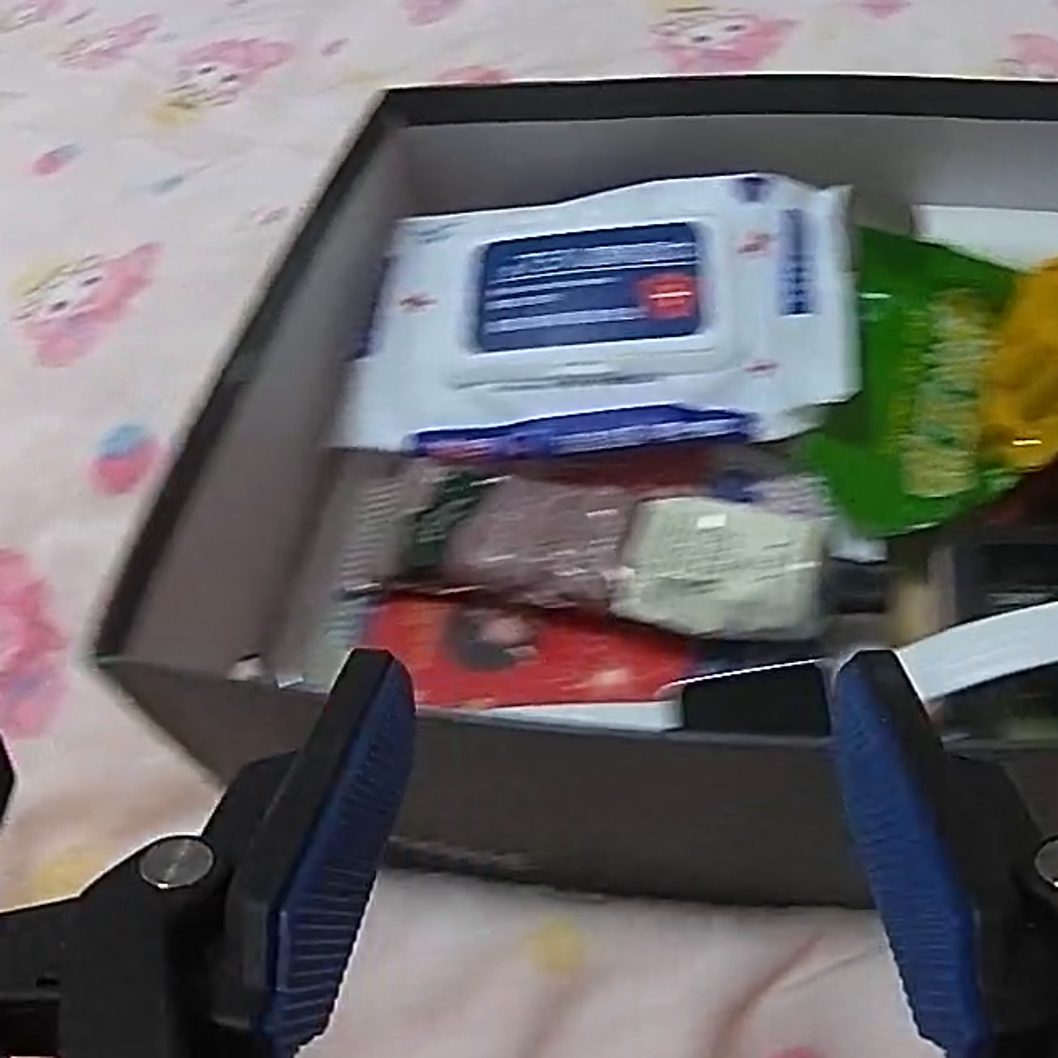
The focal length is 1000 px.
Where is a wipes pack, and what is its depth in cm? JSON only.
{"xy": [674, 310], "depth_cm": 30.2}
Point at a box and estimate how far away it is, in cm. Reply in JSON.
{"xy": [629, 813], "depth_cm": 19.7}
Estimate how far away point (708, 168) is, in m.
0.348
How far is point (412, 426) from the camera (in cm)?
30.1
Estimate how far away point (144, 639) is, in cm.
21.0
